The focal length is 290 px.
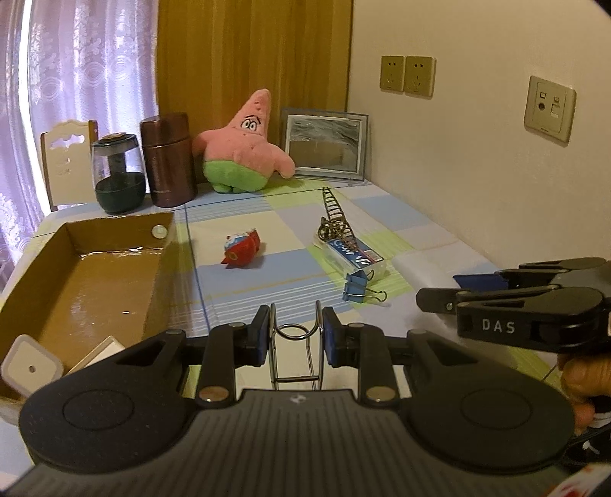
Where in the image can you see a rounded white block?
[29,365]

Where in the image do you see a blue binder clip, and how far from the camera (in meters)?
(355, 289), 0.343 meters

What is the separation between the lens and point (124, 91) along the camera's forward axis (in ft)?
3.57

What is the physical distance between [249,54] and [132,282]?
1.832 ft

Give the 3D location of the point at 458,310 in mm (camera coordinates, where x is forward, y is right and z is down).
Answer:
(135, 88, 37)

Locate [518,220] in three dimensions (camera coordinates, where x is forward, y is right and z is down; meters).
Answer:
(0.364, 0.364, -0.037)

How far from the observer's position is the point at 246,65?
57.8 cm

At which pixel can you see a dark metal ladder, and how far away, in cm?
(336,218), 41.7 cm

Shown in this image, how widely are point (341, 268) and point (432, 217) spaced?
11.28 inches

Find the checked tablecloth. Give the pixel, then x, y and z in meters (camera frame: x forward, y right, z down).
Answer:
(267,275), at (0.393, -0.041, 0.046)

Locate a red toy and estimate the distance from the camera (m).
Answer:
(243, 250), 0.389 m

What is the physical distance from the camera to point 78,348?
0.801 ft

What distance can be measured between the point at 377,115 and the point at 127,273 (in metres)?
0.64

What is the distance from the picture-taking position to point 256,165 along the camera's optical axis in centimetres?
58.2

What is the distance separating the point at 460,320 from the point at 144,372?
148 mm

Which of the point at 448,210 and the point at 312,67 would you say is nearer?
the point at 448,210

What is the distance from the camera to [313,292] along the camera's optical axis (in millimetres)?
366

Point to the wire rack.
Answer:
[295, 344]

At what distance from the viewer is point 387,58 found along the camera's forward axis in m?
0.54

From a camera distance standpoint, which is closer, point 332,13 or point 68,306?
point 68,306

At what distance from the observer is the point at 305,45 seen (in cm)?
60.1

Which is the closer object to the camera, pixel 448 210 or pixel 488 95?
pixel 488 95

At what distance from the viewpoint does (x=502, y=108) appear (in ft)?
1.11
